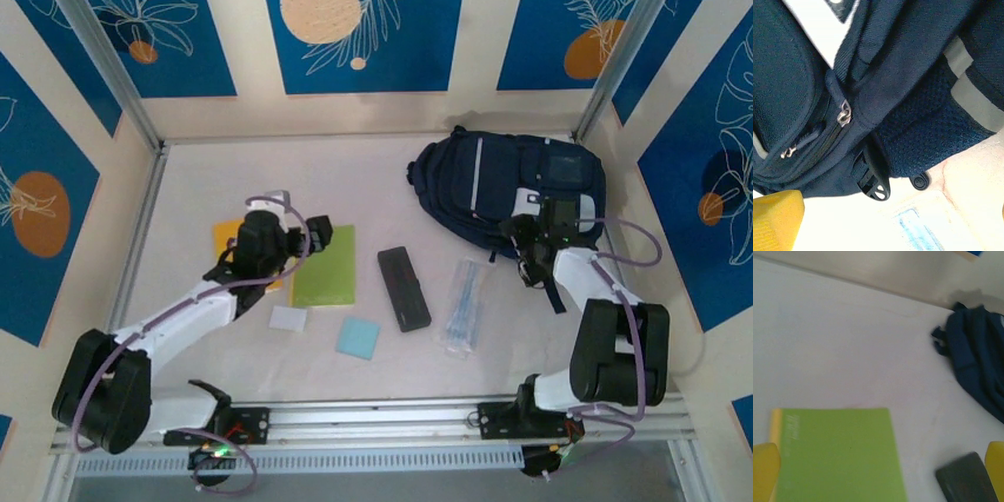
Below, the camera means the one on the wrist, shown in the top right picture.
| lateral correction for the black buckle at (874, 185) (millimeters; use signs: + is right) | -19 |
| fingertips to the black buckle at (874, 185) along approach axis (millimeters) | 37 |
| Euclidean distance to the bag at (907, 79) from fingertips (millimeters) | 59 |
